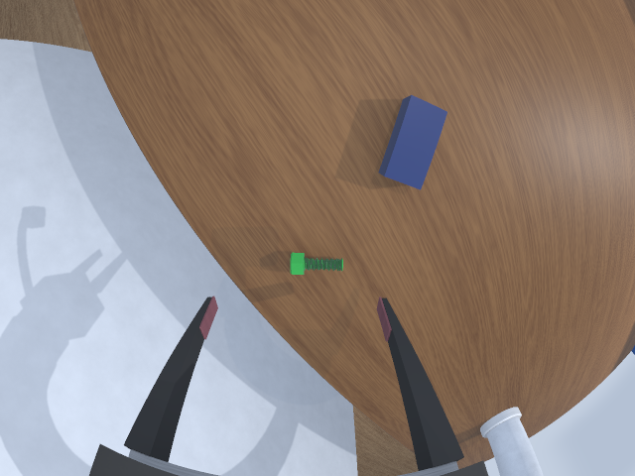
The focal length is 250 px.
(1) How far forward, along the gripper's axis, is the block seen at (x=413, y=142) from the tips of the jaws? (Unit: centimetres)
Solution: ~2.9 centimetres.
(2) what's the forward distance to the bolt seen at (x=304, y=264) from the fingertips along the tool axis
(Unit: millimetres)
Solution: ~29 millimetres.
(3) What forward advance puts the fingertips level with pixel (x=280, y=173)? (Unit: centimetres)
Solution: ~4.9 centimetres.
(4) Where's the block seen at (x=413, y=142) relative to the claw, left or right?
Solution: Right.
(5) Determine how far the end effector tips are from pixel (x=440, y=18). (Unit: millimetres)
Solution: ~228 millimetres.
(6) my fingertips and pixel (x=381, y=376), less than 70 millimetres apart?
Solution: No.
